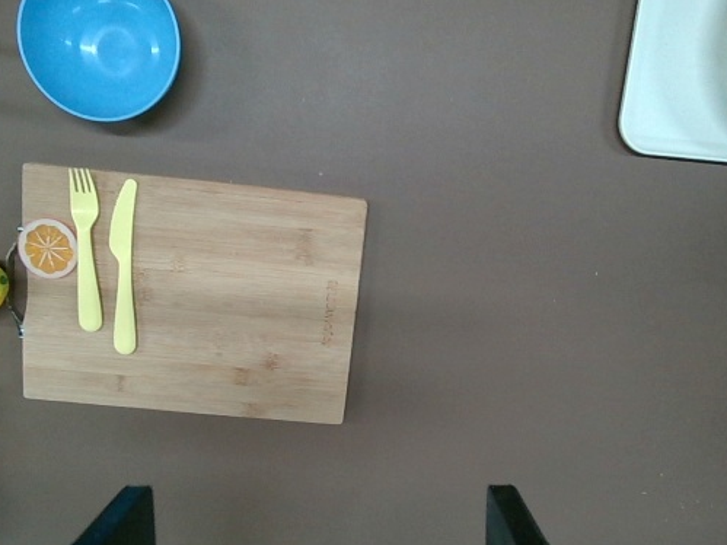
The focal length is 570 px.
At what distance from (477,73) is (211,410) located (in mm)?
432

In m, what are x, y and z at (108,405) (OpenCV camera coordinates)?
(-0.264, 0.138, 0.575)

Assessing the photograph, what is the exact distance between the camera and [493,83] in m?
0.558

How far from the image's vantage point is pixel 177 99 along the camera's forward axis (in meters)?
0.539

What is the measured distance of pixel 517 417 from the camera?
62.1 centimetres

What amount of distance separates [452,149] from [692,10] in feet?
0.891

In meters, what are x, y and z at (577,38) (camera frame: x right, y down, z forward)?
(0.209, -0.229, 0.556)

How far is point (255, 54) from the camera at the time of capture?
1.761 feet

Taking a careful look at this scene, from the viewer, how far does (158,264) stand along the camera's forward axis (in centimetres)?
55.2

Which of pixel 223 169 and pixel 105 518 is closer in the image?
pixel 105 518

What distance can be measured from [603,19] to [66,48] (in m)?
0.505

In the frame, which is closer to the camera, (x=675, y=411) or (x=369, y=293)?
(x=369, y=293)

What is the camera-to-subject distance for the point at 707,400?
632 millimetres

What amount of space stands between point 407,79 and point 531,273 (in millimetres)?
234

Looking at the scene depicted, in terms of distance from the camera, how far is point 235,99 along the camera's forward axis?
543 millimetres

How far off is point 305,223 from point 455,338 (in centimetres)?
20.0

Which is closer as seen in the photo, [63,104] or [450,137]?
[63,104]

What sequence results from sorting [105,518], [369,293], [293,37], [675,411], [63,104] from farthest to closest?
[675,411]
[369,293]
[293,37]
[63,104]
[105,518]

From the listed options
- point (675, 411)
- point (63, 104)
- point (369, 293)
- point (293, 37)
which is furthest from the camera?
point (675, 411)

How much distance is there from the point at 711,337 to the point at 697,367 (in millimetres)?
37

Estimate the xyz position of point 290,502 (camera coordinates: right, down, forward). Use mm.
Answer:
(-81, 255, 619)

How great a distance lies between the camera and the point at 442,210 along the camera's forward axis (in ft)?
1.888

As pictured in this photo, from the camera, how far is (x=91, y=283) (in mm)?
546
